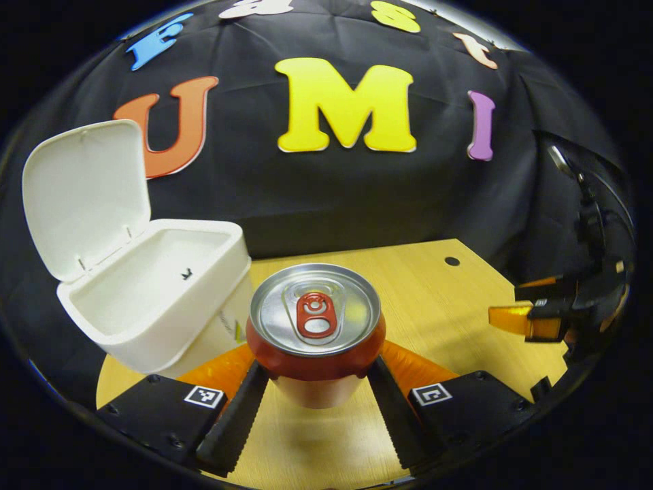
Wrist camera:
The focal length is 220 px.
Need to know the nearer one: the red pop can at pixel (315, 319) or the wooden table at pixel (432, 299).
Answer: red pop can
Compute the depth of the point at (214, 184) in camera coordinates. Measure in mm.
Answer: 425
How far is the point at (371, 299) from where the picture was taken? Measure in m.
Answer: 0.101
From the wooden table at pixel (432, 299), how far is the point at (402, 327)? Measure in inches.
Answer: 5.0
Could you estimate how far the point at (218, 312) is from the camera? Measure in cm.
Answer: 17.1
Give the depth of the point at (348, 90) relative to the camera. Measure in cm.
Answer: 37.3
